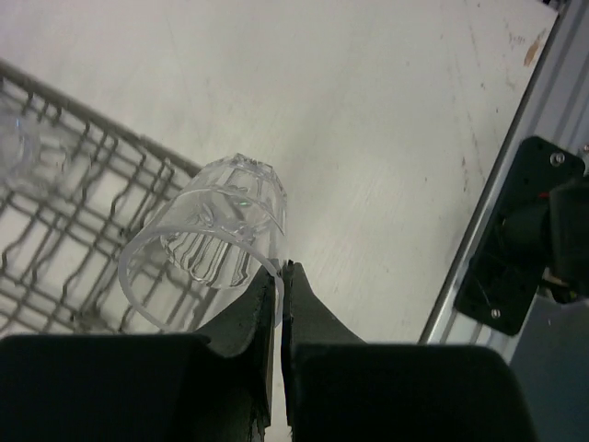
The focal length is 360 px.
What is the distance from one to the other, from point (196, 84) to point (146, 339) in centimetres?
35.2

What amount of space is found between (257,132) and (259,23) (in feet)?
0.359

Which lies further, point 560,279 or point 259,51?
point 259,51

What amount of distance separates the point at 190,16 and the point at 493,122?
12.83 inches

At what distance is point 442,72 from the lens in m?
0.370

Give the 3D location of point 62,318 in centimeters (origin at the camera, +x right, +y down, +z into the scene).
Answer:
(-21.4, 8.5, 31.9)

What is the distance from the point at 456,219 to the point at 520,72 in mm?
176

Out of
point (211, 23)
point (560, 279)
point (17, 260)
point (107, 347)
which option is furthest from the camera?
point (211, 23)

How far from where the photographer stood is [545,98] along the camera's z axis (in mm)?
378

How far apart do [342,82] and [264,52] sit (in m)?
0.082

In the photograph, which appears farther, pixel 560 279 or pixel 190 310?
pixel 190 310

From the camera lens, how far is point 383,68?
36.3 centimetres

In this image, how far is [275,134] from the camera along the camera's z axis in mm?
349

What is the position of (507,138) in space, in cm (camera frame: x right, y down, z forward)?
(22.1, -9.1, 37.8)

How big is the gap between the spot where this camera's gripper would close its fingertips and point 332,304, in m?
0.211

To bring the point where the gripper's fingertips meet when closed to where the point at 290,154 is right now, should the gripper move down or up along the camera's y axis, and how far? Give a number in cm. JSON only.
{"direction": "up", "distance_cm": 9.2}

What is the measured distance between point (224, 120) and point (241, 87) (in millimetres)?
36

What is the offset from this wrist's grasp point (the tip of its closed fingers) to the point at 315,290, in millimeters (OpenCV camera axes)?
(23, 40, 199)

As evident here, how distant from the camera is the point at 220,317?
91mm

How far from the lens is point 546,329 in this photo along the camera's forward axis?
0.371 m

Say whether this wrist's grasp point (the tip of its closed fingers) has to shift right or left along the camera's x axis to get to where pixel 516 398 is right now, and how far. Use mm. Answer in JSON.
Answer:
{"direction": "right", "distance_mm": 28}

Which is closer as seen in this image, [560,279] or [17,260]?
[560,279]

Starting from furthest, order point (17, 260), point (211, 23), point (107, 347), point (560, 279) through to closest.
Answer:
point (211, 23)
point (17, 260)
point (560, 279)
point (107, 347)

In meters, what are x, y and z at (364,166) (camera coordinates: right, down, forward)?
(0.064, -0.057, 0.357)

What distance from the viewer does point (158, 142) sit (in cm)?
33.6

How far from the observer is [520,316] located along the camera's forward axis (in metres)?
0.358

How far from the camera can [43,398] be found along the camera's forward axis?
1.23 inches
